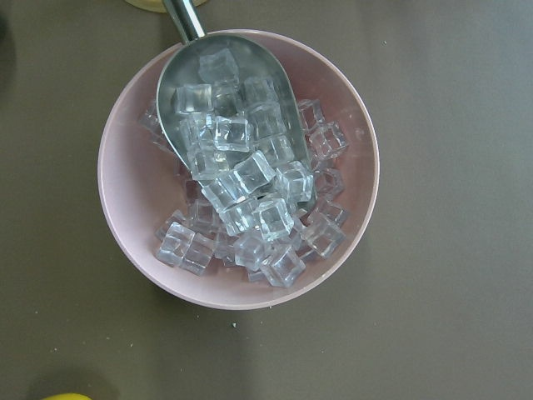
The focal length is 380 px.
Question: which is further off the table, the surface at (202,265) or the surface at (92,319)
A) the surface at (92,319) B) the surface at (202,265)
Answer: B

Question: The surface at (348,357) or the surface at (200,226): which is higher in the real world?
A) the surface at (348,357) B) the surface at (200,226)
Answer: B

